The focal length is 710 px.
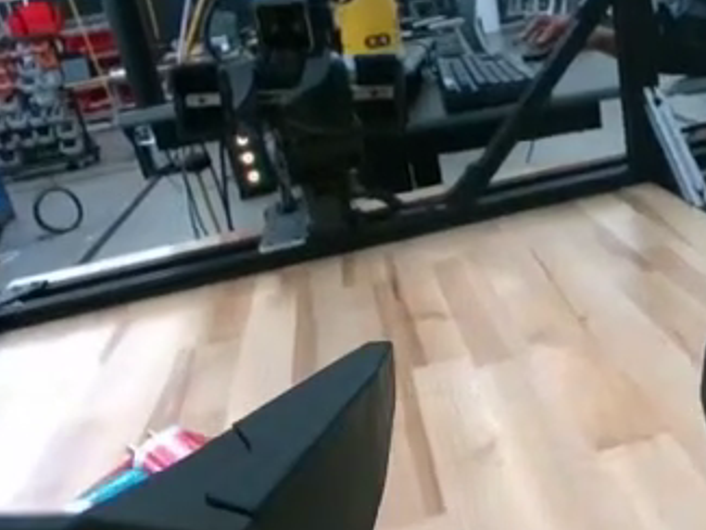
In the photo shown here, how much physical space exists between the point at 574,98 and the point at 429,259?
1.358ft

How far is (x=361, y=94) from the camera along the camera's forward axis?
1.906 ft

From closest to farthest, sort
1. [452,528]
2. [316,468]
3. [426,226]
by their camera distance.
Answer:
[316,468] → [452,528] → [426,226]

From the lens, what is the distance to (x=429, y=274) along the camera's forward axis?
2.172ft

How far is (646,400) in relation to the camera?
15.76 inches

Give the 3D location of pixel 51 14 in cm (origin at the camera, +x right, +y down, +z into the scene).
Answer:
(-189.2, -161.4, 487.8)

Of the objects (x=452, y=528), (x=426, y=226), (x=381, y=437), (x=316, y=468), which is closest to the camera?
(x=316, y=468)

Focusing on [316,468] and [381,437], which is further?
[381,437]

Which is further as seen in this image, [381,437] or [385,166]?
[385,166]

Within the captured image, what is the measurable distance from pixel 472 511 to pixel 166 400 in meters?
0.283

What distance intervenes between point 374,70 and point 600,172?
33.6 cm

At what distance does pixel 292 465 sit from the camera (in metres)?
0.069

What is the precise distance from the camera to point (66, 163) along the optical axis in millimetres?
5286

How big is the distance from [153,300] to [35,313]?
0.118 m

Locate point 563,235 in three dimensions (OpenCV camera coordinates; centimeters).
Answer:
(20.9, -2.9, 67.3)

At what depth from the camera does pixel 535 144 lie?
98.0 centimetres

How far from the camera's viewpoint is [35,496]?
1.595 ft

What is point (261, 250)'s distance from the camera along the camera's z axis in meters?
0.781

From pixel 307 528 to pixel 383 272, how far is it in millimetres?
625

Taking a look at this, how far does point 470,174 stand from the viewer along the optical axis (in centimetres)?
76.2

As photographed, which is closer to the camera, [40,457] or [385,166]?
[40,457]

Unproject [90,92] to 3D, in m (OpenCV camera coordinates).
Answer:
(-1.789, -1.212, 5.287)

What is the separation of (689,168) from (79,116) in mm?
5027
